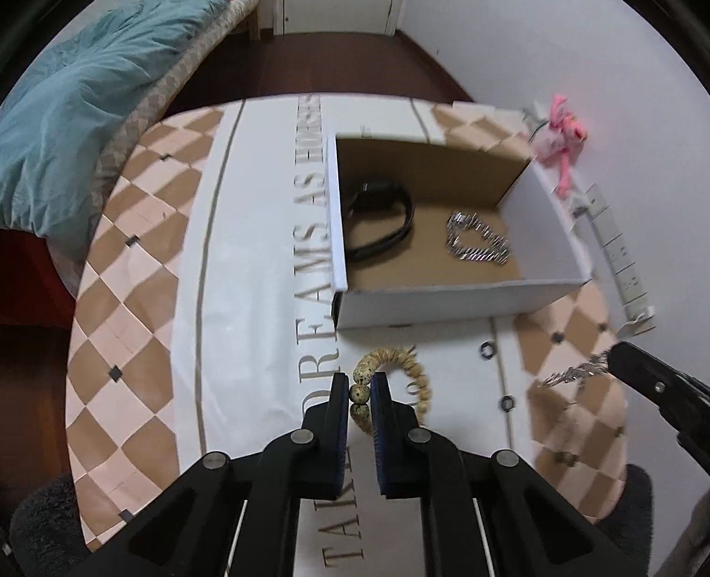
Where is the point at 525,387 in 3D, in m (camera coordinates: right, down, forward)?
(0.139, 0.078, 0.192)

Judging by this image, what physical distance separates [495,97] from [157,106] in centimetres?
120.0

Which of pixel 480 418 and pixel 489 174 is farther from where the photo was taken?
pixel 489 174

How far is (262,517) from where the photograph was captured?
46mm

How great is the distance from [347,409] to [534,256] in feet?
0.692

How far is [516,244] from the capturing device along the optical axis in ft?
0.779

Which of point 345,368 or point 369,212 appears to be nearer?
point 345,368

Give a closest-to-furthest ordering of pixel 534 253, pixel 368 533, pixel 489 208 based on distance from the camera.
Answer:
pixel 368 533 → pixel 534 253 → pixel 489 208

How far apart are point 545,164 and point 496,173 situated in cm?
73.8

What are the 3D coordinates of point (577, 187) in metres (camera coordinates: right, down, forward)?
(0.672, -0.322, 0.632)

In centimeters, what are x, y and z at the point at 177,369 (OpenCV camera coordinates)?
(-12.7, 5.6, 16.9)

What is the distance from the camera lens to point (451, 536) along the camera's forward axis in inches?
1.57

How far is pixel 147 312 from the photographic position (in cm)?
18.2

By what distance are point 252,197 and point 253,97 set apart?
45.94 inches

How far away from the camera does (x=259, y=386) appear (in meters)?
0.174

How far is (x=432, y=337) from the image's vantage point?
20.1cm

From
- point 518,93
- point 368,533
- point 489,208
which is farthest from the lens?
point 518,93

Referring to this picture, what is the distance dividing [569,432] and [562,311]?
0.117 meters

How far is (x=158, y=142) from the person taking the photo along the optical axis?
0.261 meters

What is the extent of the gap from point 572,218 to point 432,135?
716mm

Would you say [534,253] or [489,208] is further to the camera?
[489,208]

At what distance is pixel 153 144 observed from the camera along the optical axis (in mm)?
260

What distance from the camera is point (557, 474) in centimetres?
16.1
